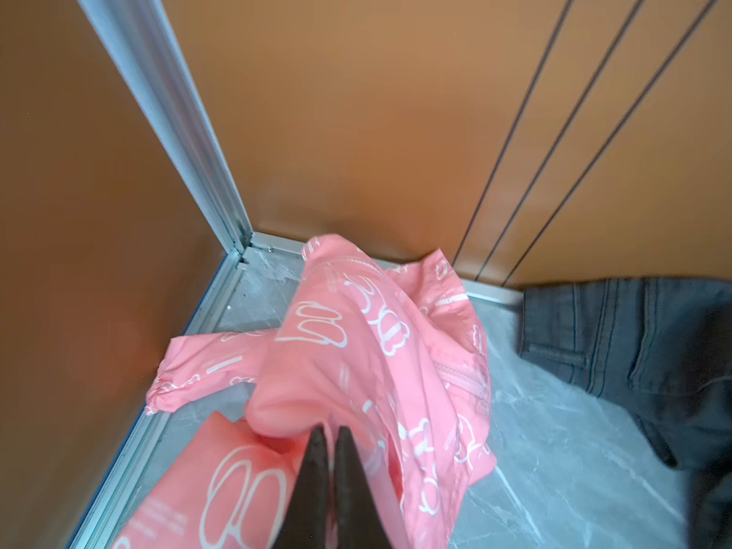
Which one's further back, the point at x=634, y=29 or the point at x=177, y=386? The point at x=177, y=386
Which one's further back, the point at x=639, y=423 or the point at x=599, y=69? The point at x=639, y=423
Which one's further back, the point at x=141, y=224 or the point at x=529, y=242? The point at x=529, y=242
Looking at this photo, what's the depth of the point at x=499, y=161, in cm? No need to be exact. 30 centimeters
Compute the norm of the vector from the point at x=177, y=386 to the point at x=529, y=242. Answer in cm. No need to be exact. 44 centimeters
How far would I have to move to get from the point at x=599, y=69 to the point at x=639, y=423 in a straight line, in cm? No need to be exact. 34 centimeters
